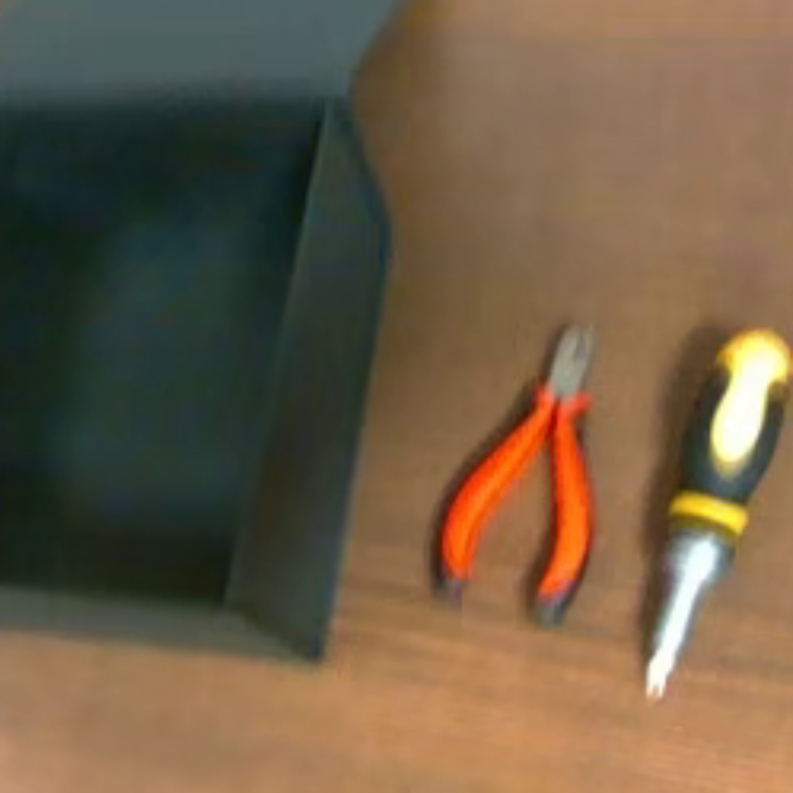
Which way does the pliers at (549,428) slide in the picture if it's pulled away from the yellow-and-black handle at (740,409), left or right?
Left

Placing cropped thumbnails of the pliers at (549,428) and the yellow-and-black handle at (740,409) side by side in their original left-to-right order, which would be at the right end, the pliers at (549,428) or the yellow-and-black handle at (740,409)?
The yellow-and-black handle

